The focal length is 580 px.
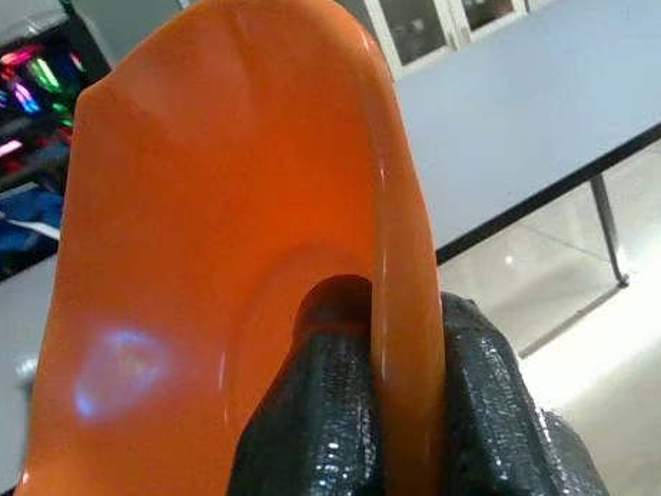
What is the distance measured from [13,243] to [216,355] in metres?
1.045

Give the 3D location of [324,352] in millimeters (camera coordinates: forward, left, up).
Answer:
(65, 1, -12)

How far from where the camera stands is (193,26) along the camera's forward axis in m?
0.126

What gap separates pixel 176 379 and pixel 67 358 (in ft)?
0.133

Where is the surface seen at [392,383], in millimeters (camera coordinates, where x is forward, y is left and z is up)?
(65, -7, -15)

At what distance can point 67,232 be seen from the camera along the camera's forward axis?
190 mm

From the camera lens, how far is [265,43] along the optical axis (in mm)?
114

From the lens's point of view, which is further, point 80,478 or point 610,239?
point 610,239

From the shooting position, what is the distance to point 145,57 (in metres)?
0.148

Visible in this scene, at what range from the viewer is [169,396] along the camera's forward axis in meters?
0.188

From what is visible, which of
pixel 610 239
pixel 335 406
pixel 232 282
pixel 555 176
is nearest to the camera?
pixel 335 406

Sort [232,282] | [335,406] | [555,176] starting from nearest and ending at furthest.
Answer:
[335,406] < [232,282] < [555,176]

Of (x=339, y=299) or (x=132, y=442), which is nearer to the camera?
(x=339, y=299)

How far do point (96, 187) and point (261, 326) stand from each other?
67 mm

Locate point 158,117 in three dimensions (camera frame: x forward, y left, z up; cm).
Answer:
(16.4, 4.8, 3.6)

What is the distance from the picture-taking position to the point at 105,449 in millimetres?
191

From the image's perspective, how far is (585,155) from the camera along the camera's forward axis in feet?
1.575

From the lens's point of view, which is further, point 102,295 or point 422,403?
point 102,295

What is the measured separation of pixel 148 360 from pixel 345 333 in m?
0.141

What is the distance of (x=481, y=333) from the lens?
71 mm

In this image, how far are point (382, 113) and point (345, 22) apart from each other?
2.1 centimetres

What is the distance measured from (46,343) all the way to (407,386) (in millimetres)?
169

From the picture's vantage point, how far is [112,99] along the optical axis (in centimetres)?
16.6
